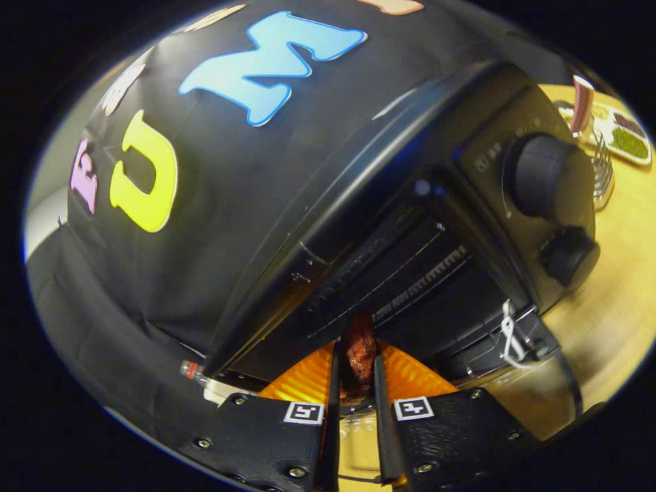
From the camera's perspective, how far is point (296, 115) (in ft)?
1.108

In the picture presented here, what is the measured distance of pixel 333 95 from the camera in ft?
1.013

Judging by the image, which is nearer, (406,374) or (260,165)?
(406,374)

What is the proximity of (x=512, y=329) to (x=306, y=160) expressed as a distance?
41.4cm

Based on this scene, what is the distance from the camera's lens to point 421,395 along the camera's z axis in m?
0.065

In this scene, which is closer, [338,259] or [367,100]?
[338,259]

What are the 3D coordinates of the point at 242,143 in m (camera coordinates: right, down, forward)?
(-0.173, -0.228, 0.368)

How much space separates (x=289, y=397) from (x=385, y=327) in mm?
177

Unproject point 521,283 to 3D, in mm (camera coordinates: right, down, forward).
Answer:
(105, 23, 83)

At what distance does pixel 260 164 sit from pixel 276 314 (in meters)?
0.390

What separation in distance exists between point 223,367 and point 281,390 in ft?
0.344

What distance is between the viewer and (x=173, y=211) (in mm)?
435

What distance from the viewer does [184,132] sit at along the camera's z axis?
1.085ft

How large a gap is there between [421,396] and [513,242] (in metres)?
0.083

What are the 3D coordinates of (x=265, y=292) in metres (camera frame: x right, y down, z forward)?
(-0.025, 0.021, 0.082)

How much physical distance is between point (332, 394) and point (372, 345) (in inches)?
1.80

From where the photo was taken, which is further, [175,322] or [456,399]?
[175,322]

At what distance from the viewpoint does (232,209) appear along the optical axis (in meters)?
0.446

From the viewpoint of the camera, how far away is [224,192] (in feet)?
1.388

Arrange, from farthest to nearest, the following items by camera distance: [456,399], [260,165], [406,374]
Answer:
[260,165], [406,374], [456,399]

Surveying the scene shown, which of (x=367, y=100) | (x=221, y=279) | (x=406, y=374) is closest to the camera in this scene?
(x=406, y=374)

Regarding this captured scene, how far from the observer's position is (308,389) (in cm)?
7.7

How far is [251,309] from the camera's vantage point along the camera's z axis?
9.2 centimetres
